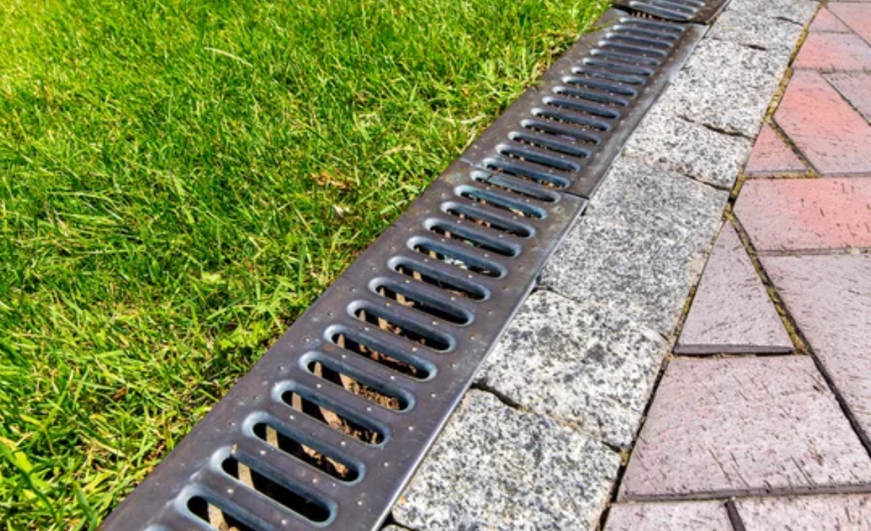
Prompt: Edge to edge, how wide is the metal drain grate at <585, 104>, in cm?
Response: Probably around 10.4 centimeters.

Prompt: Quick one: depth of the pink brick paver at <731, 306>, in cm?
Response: 87.7 centimeters from the camera.

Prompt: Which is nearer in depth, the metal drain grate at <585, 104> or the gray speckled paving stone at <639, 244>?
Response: The closer one is the gray speckled paving stone.

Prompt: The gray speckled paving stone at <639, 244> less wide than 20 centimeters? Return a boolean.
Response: true

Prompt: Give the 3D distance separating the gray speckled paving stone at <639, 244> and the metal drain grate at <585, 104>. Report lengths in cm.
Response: That's roughly 24.9 centimeters.

